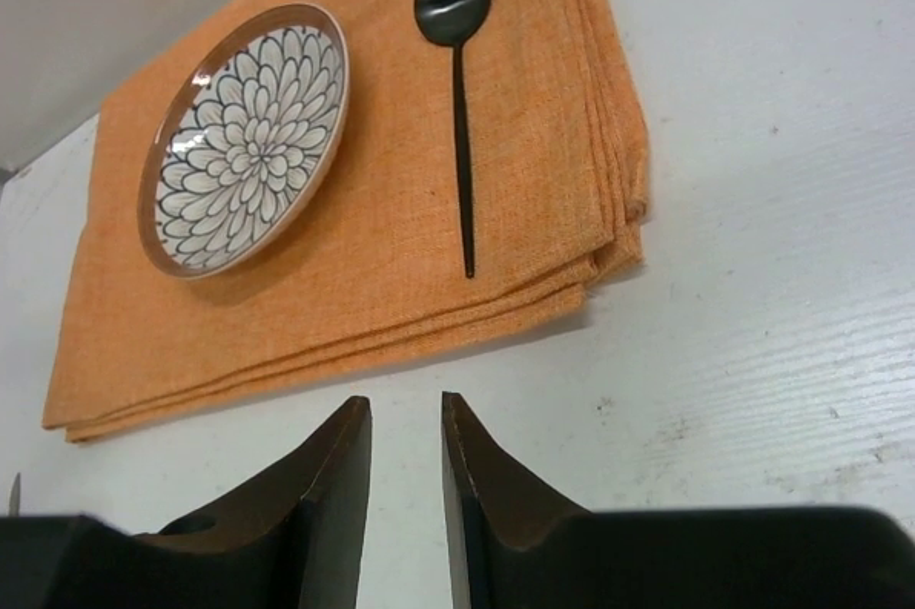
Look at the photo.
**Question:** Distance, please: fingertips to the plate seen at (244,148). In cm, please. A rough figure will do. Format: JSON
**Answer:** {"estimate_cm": 36}

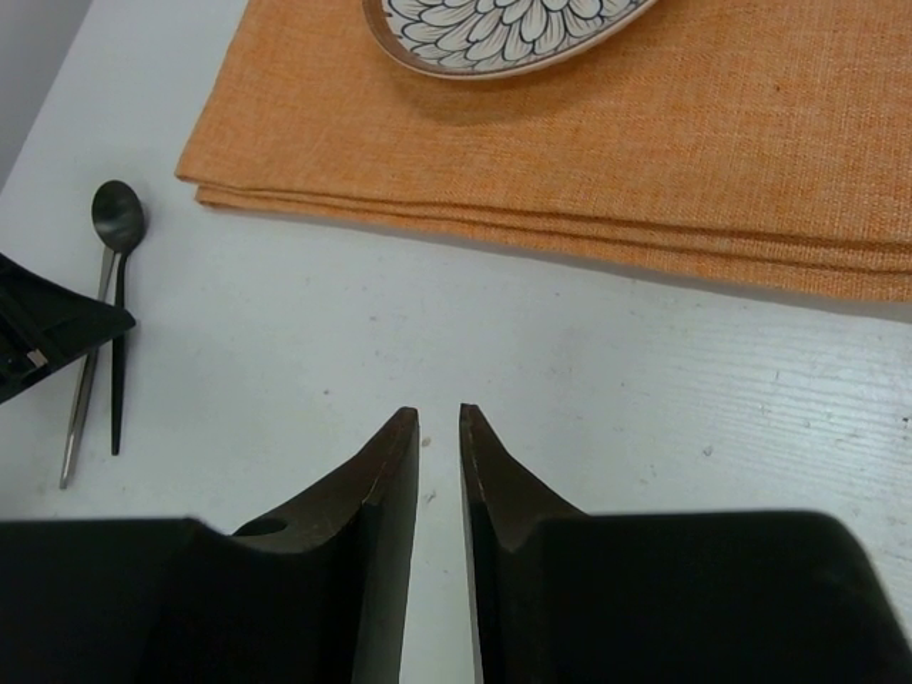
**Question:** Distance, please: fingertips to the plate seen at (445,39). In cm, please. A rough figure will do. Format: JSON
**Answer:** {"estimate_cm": 26}

